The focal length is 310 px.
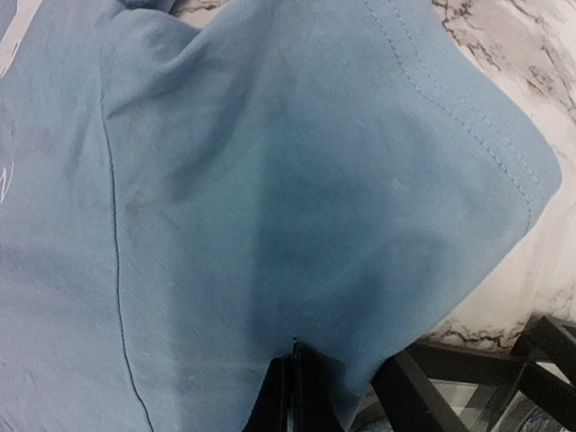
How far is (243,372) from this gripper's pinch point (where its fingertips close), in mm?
15

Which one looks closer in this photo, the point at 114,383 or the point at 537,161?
the point at 537,161

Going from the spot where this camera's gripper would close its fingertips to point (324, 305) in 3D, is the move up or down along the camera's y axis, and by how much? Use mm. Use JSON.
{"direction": "up", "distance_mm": 23}

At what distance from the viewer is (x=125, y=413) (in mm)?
104

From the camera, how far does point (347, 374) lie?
0.292 feet

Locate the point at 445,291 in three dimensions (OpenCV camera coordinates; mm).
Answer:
(53, 25, 88)

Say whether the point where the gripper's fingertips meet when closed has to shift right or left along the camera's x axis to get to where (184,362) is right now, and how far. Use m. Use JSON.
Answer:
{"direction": "left", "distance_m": 0.035}

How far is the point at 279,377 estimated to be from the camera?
77 millimetres

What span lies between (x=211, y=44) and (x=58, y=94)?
6.5 centimetres

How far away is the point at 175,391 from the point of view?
0.100m

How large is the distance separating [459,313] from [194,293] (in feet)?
0.296

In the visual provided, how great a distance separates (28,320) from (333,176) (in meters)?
0.140

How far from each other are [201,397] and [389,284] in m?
0.080

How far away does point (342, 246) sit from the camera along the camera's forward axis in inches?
3.55

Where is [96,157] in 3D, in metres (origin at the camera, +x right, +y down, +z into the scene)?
(-0.063, -0.019, 0.092)

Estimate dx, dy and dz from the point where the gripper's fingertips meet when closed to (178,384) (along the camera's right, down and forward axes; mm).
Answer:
(-39, 12, 6)

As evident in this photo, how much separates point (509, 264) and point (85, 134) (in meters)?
0.158

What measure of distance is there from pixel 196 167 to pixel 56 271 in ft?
0.235

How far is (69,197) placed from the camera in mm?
95

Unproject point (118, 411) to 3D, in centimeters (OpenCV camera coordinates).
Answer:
(-7.1, 8.7, 10.4)

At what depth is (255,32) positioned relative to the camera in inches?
3.31

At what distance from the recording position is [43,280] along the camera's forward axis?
9.8 centimetres

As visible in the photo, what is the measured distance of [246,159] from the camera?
3.59 inches
